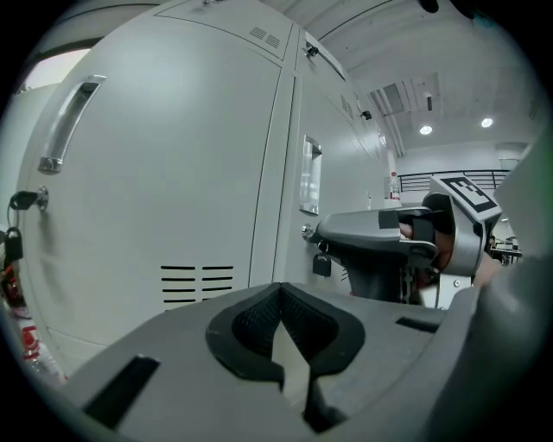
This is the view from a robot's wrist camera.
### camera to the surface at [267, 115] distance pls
13.7 centimetres

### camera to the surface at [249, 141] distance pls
12.6 centimetres

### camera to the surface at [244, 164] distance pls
12.5 centimetres

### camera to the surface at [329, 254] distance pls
13.5 centimetres

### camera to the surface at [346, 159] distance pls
25.3 centimetres

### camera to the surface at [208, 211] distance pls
10.7 centimetres

